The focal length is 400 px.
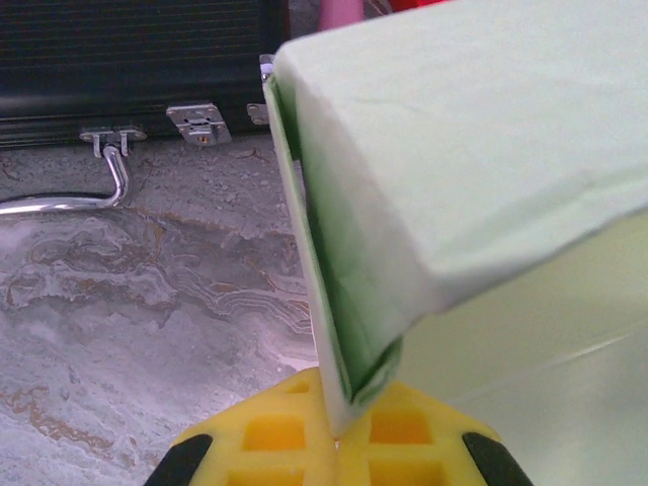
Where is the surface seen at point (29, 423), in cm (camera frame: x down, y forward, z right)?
(10.0, 21.8, -16.6)

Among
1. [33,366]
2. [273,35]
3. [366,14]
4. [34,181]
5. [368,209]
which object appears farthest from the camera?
[366,14]

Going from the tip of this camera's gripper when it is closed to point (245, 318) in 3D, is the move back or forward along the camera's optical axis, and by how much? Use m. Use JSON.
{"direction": "forward", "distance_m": 0.140}

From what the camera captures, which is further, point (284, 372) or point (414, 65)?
point (284, 372)

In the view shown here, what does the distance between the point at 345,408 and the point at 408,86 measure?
0.172 ft

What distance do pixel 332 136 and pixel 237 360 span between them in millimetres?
192

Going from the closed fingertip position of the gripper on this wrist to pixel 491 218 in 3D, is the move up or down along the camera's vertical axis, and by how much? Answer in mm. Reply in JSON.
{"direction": "up", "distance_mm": 38}

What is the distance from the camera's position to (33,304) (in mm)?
231

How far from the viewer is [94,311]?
231mm

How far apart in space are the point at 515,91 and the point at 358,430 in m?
0.06

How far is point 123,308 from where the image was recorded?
232 mm

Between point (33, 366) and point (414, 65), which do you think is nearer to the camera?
point (414, 65)

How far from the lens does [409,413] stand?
7.0 cm

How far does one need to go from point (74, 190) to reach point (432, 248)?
263 mm

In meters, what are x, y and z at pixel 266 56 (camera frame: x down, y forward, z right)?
(-0.091, 0.192, -0.030)

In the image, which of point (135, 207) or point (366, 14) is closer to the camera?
point (135, 207)

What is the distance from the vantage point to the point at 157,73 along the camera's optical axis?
192 mm

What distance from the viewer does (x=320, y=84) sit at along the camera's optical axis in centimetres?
6.7

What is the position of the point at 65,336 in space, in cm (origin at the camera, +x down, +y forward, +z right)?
(5.4, 22.8, -15.3)

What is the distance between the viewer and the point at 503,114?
0.197ft

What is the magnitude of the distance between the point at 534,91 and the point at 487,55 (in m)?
0.01

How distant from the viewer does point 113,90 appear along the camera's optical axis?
193 mm

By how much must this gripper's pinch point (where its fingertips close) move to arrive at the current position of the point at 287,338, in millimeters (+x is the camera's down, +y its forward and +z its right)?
(20, 138, -26)

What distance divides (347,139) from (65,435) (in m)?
0.25

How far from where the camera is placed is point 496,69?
6.6 cm

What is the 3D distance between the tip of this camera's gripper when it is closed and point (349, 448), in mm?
35

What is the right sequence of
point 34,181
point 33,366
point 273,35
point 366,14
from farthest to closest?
1. point 366,14
2. point 34,181
3. point 33,366
4. point 273,35
